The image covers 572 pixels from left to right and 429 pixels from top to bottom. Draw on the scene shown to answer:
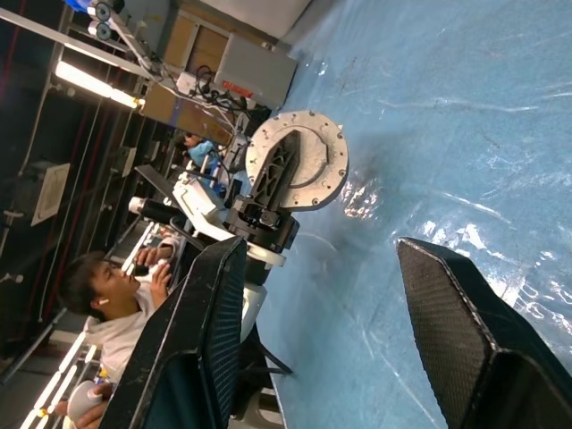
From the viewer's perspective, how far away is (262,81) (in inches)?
31.97

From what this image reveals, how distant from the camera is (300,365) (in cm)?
32.3

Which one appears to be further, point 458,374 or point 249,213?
point 249,213

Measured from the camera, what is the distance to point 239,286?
0.089 meters

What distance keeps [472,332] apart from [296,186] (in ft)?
0.718

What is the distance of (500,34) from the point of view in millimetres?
221

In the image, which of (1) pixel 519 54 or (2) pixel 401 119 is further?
(2) pixel 401 119

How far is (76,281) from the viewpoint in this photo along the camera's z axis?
1095 millimetres

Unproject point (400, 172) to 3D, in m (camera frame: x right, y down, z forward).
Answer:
(0.092, -0.033, 0.273)

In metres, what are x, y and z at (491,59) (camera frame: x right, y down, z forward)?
(0.132, -0.099, 0.221)

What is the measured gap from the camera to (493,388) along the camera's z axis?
6.2 cm

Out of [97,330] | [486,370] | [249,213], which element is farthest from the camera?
[97,330]

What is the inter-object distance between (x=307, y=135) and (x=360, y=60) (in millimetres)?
223

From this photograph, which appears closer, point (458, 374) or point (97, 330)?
point (458, 374)

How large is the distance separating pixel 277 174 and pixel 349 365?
15.0cm

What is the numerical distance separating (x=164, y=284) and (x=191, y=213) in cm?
86.6

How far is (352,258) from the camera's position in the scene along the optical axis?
300 millimetres

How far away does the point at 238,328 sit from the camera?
85 mm

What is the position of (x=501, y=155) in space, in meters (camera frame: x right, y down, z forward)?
(0.116, -0.031, 0.185)

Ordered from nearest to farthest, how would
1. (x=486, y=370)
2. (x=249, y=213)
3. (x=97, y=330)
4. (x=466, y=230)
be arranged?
(x=486, y=370) < (x=466, y=230) < (x=249, y=213) < (x=97, y=330)

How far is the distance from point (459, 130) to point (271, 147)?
0.141 meters

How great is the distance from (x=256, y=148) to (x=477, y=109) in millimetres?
168

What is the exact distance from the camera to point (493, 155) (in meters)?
0.190
